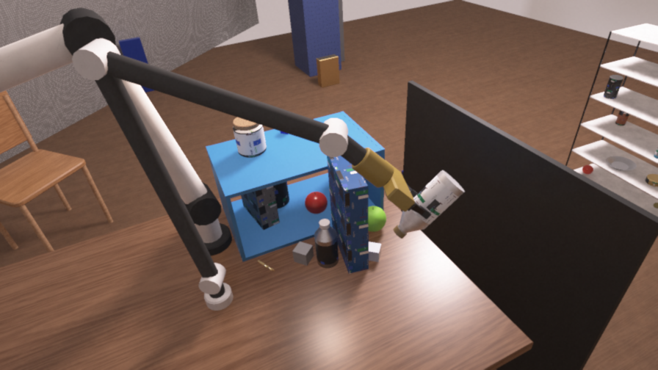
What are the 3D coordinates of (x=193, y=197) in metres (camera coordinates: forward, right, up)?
(1.167, -0.385, -0.037)

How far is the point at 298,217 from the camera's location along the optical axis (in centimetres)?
138.4

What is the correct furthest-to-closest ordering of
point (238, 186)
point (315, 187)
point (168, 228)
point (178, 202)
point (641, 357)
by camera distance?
1. point (641, 357)
2. point (315, 187)
3. point (168, 228)
4. point (238, 186)
5. point (178, 202)

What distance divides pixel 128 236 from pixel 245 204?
0.40 meters

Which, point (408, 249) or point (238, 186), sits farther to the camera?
point (408, 249)

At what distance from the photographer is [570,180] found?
1.09 metres

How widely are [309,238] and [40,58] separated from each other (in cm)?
82.8

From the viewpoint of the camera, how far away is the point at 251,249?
1.28 metres

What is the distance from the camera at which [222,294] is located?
1.10 metres

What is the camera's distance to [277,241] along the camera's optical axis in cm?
129.6

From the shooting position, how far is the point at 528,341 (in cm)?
98.3

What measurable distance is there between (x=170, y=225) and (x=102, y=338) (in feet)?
1.42

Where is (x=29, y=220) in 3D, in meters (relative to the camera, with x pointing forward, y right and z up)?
(2.128, -1.554, -0.185)

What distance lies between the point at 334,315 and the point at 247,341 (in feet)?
0.75

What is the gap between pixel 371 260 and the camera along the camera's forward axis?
4.000ft

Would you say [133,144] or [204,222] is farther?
[204,222]

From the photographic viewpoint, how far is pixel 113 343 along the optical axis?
3.439ft
